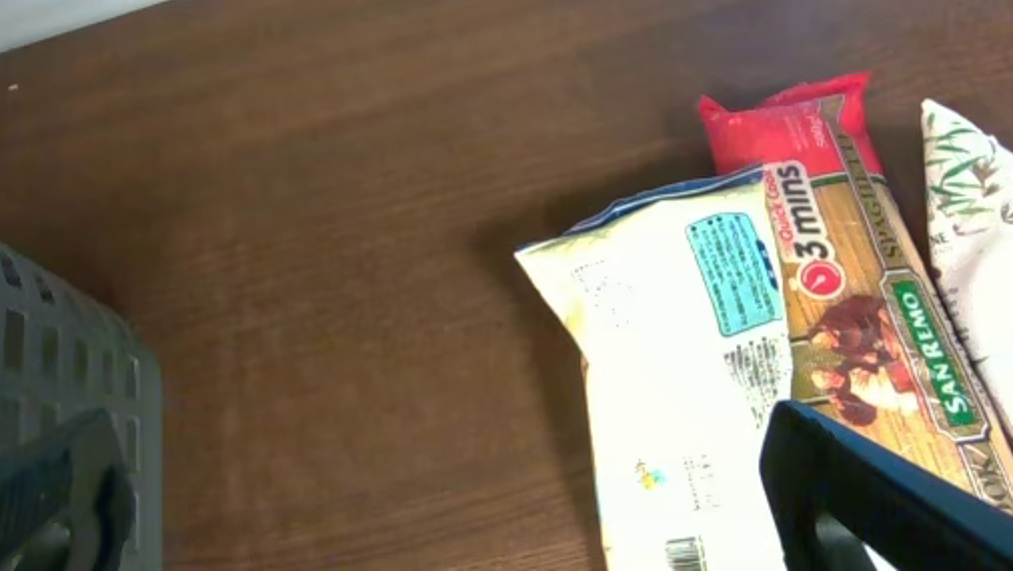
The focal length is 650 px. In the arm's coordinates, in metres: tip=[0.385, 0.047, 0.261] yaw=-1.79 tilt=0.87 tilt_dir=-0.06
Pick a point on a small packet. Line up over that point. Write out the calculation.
Small packet: at (655, 279)
Spot straight below the gripper: (535, 477)
Offset right in the picture ~ 0.067 m
Offset up in the picture ~ 0.092 m
Picture right, in the arm's axes = (cos(yaw), sin(yaw)) = (cos(-1.79), sin(-1.79)) = (-0.217, -0.976)
Picture up, in the arm's axes = (-sin(yaw), cos(yaw)) = (0.976, -0.217)
Move = offset right * picture right + offset up * picture up = 0.067 * (-0.217, -0.976) + 0.092 * (0.976, -0.217) = (0.075, -0.085) m
New position = tip + move = (0.385, 0.047) + (0.075, -0.085) = (0.460, -0.038) m
Distance to move = sqrt(0.075**2 + (-0.085)**2) = 0.113 m
Already lined up (within 0.02 m)? 0.113 >= 0.02, so no
